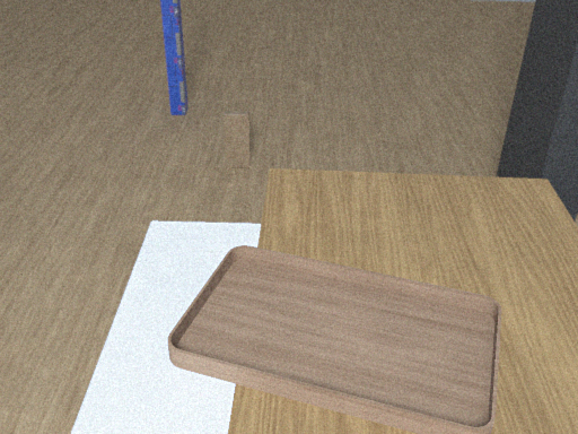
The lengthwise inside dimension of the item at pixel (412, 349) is 22.8 centimetres.
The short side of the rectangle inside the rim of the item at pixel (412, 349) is 13.4 centimetres.
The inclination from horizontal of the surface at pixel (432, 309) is 0°.
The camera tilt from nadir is 58°.
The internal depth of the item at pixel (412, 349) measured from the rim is 1.5 centimetres.
